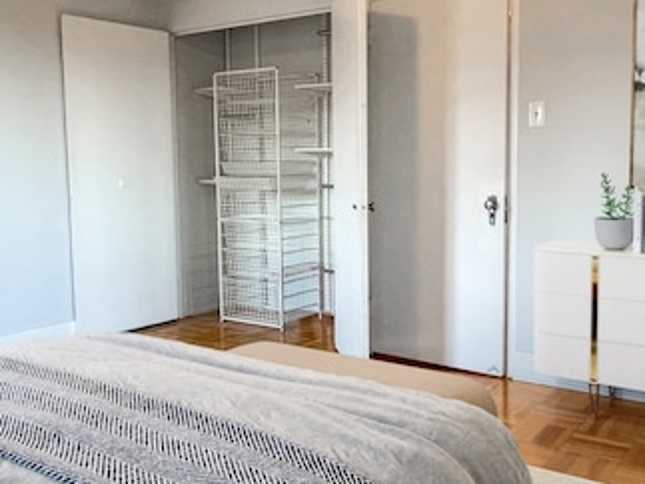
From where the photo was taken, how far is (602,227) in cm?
282

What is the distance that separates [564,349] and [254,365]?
1.71 meters

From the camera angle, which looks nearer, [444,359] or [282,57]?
[444,359]

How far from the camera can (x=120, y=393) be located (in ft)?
4.88

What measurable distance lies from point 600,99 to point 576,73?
6.7 inches

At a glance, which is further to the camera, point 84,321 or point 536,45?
point 84,321

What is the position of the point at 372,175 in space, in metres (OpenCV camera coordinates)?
(0.29, -0.39, 3.77)

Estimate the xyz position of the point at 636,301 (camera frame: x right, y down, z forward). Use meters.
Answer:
(1.29, 0.24, 2.68)

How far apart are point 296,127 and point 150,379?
11.7 ft

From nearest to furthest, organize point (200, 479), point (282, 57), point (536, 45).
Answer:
point (200, 479) → point (536, 45) → point (282, 57)

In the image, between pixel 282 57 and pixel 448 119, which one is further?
pixel 282 57

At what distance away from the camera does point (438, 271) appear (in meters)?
3.59

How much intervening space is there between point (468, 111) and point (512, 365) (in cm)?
133

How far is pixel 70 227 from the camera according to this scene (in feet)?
13.7

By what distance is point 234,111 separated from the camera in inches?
197

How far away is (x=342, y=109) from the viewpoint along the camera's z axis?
3.53 m

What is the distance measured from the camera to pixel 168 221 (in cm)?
471

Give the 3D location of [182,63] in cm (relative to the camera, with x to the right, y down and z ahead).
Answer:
(-101, -131, 482)

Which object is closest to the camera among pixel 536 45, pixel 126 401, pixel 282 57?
pixel 126 401

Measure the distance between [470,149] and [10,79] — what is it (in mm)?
2618

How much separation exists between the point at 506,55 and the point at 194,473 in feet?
8.94

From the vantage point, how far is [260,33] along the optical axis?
195 inches

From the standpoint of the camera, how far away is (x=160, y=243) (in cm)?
468
